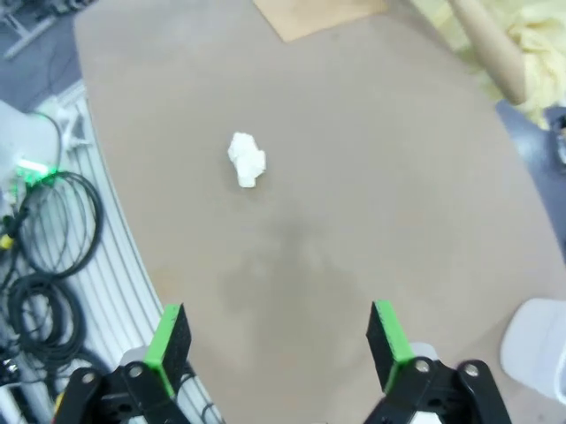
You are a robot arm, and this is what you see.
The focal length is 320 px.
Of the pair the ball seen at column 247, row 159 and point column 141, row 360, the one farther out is the ball seen at column 247, row 159.
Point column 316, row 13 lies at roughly 0.452m from the camera.
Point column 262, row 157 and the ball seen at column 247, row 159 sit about 0.020m from each other.
